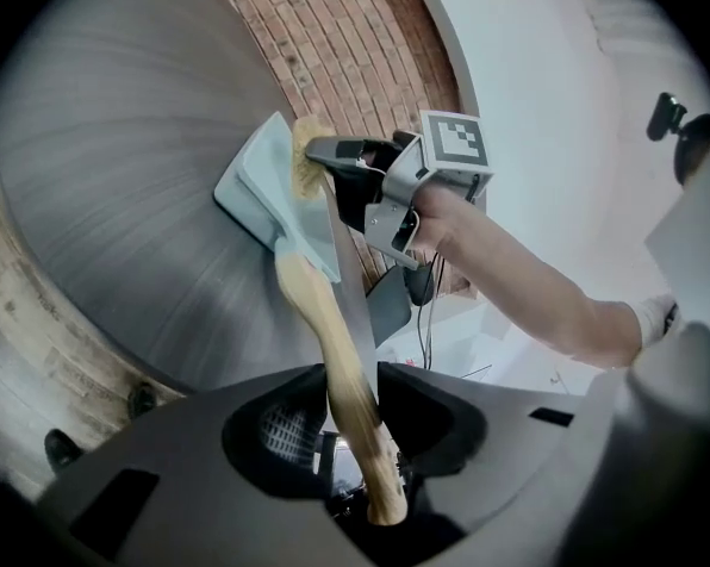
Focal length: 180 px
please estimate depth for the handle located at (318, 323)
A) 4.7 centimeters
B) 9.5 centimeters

B

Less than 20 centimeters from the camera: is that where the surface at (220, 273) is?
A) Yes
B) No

A

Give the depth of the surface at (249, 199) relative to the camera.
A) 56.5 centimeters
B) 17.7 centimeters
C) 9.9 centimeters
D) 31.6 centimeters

C

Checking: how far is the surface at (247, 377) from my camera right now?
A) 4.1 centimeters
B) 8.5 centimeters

B

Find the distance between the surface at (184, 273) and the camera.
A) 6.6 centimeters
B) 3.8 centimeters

A

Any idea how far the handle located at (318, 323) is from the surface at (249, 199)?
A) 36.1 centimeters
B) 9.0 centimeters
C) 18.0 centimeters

B

